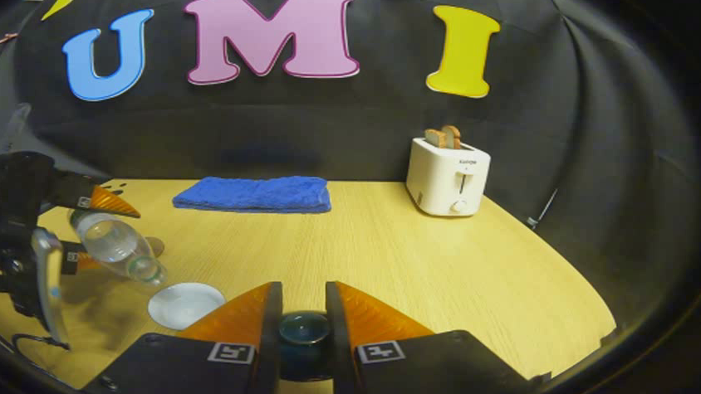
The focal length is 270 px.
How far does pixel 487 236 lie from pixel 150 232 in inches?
25.57

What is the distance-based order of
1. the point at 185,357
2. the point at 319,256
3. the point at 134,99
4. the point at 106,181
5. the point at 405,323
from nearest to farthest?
1. the point at 185,357
2. the point at 405,323
3. the point at 319,256
4. the point at 134,99
5. the point at 106,181

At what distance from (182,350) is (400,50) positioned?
65.0 cm

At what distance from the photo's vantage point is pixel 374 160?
0.666 m

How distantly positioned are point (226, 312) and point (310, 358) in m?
0.043

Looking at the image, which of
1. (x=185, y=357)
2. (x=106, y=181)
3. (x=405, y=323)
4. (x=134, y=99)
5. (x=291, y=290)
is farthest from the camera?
(x=106, y=181)

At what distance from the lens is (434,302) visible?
300 millimetres

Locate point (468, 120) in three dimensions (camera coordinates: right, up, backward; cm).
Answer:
(30.6, 21.2, -60.6)

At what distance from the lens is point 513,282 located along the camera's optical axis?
12.75 inches

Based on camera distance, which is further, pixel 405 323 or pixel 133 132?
pixel 133 132

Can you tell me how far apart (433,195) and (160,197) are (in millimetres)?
642

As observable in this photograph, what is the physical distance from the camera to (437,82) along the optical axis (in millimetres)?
554

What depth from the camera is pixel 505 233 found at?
461 millimetres

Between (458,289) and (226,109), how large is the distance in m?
0.626

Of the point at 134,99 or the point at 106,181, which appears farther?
the point at 106,181

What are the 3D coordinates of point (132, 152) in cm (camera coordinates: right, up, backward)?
(-62.3, 14.7, -56.9)

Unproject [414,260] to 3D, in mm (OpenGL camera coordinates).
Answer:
(100, -108, -390)

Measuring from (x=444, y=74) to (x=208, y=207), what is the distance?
649mm

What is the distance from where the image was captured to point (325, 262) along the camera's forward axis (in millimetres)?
381

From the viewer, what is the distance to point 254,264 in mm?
363

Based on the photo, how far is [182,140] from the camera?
580 mm

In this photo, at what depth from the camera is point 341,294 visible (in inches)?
5.10

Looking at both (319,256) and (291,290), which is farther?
(319,256)
